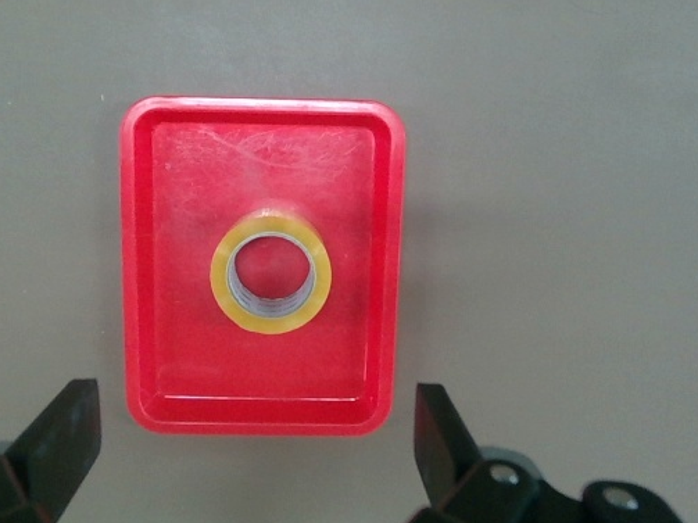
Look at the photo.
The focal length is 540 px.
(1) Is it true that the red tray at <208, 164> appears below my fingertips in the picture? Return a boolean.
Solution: False.
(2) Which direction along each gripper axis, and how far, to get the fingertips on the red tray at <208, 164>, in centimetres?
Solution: Left by 7.3 centimetres / up by 5.2 centimetres / forward by 37.4 centimetres.
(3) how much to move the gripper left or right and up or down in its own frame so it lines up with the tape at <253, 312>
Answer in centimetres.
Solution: Left by 2.8 centimetres / down by 8.4 centimetres.
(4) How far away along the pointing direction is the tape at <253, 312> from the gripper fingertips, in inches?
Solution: Approximately 13.0 inches.
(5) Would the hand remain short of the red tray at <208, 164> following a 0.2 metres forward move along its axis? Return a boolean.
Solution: True
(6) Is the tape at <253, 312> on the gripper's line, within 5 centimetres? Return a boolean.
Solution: False
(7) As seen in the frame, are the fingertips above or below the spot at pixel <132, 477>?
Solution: Above.
